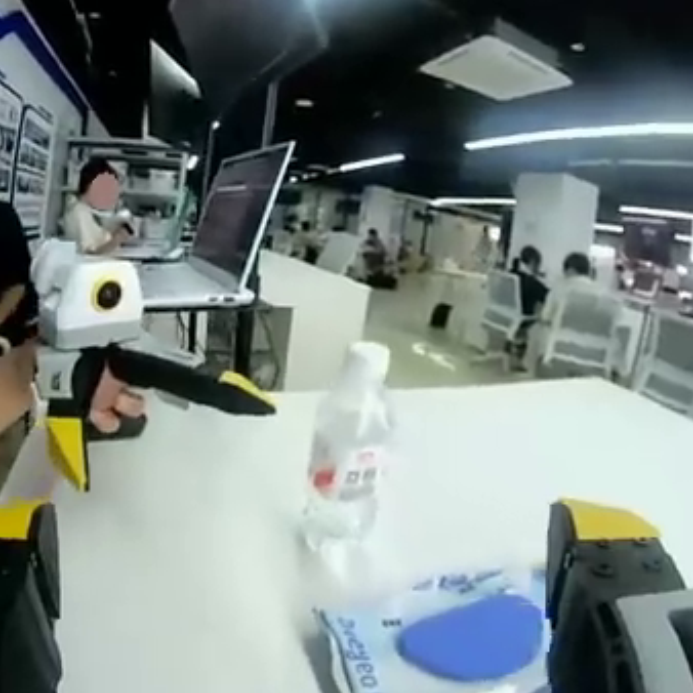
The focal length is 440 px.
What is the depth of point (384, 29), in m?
2.890
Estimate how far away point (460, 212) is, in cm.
534.9
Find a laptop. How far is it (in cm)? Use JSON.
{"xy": [197, 288], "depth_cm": 68.1}
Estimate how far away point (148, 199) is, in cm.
483.1
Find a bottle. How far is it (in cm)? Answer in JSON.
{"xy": [357, 421], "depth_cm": 29.7}
